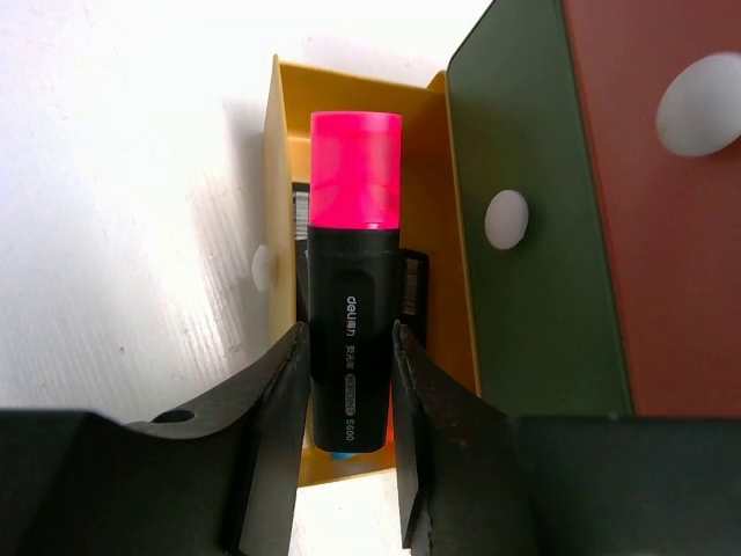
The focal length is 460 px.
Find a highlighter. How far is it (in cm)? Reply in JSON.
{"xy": [356, 145], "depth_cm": 12.3}
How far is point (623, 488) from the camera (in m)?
0.031
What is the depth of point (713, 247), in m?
0.103
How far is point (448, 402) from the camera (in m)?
0.085
